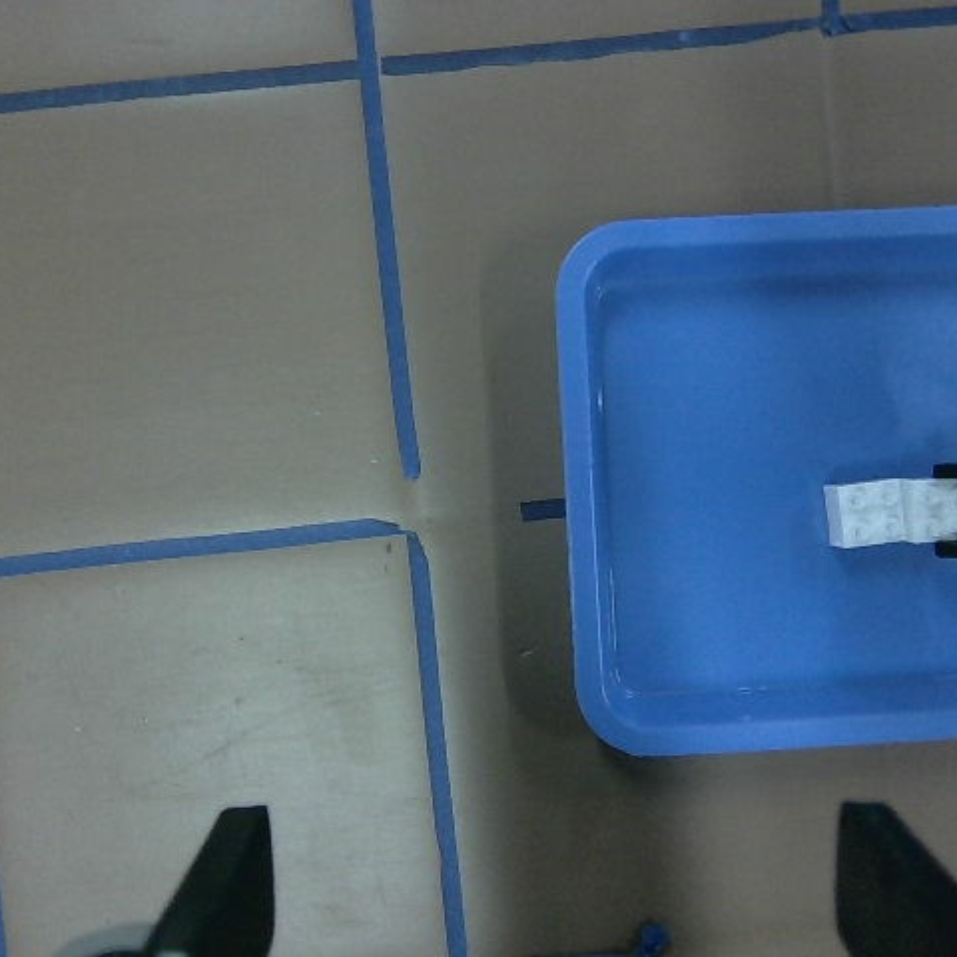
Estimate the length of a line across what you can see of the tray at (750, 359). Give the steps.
Physical span ~ 26.6 cm
Opposite edges: (836, 212), (860, 741)
Apparent span = sqrt((860 - 836)**2 + (741 - 212)**2) = 530 px
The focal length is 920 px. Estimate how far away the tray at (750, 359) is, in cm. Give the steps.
Distance from the camera = focal length * physical span / apparent span = 920 * 26.6 / 530 = 46.2 cm
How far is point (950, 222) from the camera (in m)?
0.46
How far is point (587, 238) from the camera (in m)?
0.46
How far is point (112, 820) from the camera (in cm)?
48.7
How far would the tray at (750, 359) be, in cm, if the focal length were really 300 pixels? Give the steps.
Distance from the camera = focal length * physical span / apparent span = 300 * 26.6 / 530 = 15.1 cm
